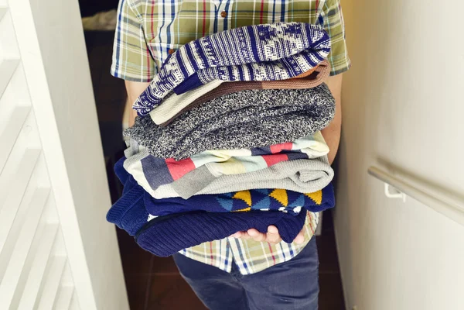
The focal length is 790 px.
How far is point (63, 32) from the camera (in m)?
1.627
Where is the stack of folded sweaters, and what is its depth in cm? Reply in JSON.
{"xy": [230, 139], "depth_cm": 132.2}
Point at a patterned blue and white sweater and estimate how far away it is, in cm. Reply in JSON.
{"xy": [238, 58], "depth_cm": 125.9}
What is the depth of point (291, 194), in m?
1.420
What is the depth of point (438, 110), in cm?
148.6
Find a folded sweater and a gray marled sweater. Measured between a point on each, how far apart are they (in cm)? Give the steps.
Folded sweater: at (204, 222), depth ≈ 141.5 cm
Gray marled sweater: at (239, 122), depth ≈ 132.1 cm
Difference in the image plane ≈ 18.6 cm
Depth difference = 141.5 − 132.1 = 9.4 cm
Total distance = √(difference in the image plane² + depth difference²) = √(18.6² + 9.4²) = 20.8 cm
